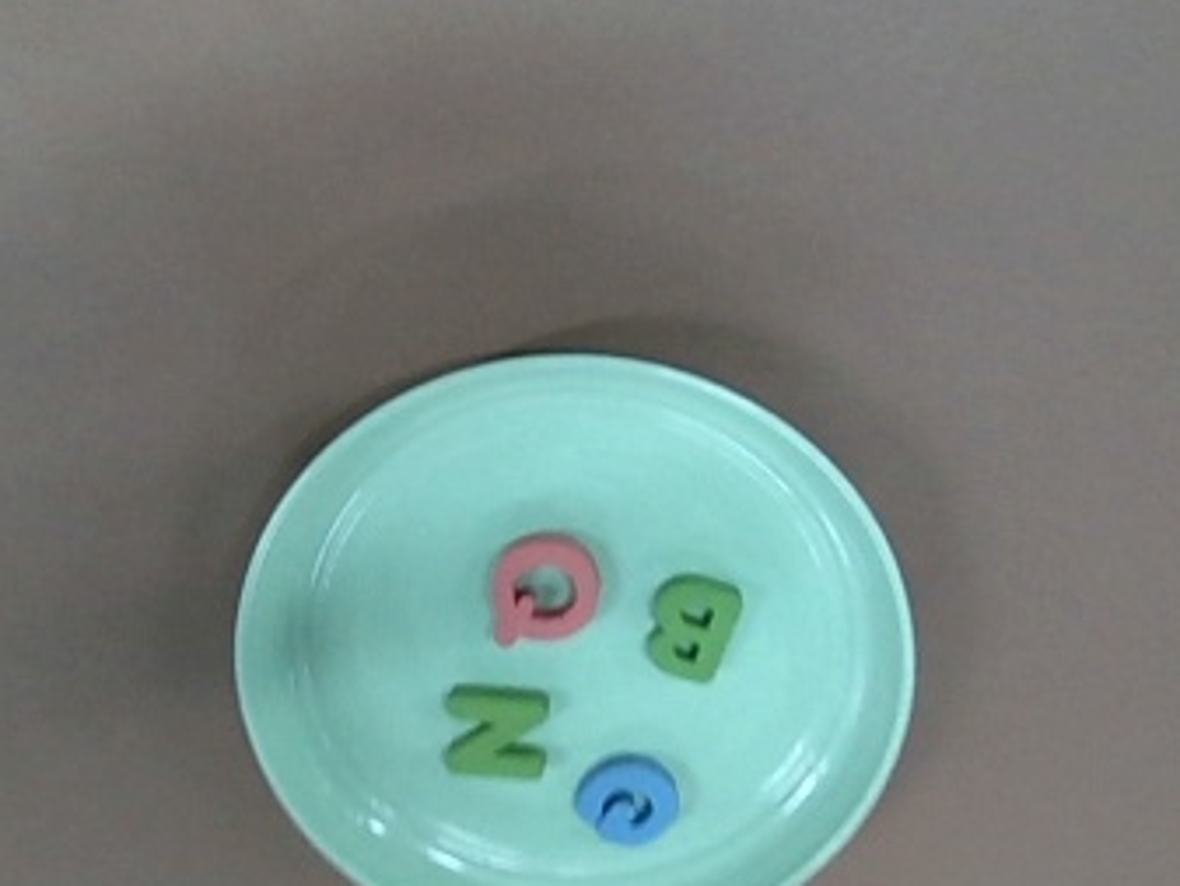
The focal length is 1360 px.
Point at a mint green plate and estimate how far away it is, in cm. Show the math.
Location: (625, 457)
Edges: (236, 656), (912, 656)
Size in the image = 912 - 236 = 676 px
Real size ≈ 19.8 cm
Distance = focal length * real size / size in the image = 1360 * 19.8 / 676 = 39.8 cm
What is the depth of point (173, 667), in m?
0.43
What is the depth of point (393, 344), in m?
0.39
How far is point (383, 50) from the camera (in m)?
0.35
